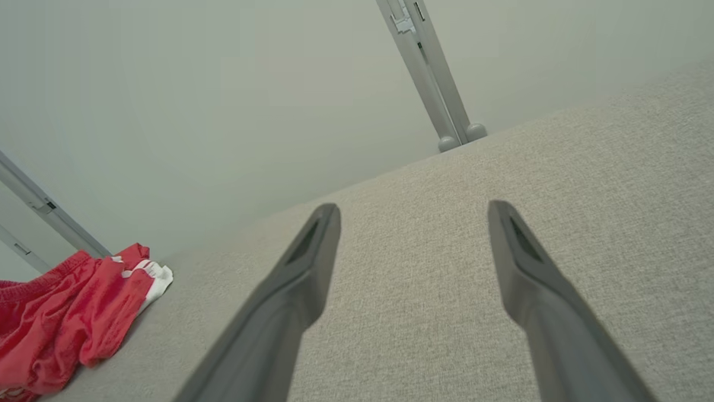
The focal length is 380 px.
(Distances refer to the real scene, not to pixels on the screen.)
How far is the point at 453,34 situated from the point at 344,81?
219mm

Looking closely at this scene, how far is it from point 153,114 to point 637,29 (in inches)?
37.00

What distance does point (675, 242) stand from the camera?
0.194 metres

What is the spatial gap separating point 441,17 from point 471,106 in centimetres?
17.7

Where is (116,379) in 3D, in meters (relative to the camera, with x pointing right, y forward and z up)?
(-0.228, 0.384, -0.170)

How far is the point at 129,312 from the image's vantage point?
45.0cm

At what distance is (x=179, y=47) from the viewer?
2.372ft

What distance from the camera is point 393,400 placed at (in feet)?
0.703

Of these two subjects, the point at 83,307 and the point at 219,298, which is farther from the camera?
the point at 83,307

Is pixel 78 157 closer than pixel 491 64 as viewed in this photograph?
No

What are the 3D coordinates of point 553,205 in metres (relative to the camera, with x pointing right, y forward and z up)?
(0.144, 0.261, -0.004)

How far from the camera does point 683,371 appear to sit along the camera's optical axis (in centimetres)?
15.1

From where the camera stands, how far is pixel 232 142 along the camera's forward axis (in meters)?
0.823

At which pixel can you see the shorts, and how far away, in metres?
[43,326], 0.423 metres

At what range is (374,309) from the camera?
10.73 inches

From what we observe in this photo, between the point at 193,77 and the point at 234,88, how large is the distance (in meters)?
0.079

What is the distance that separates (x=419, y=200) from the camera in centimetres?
36.0

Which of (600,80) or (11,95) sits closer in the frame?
(600,80)
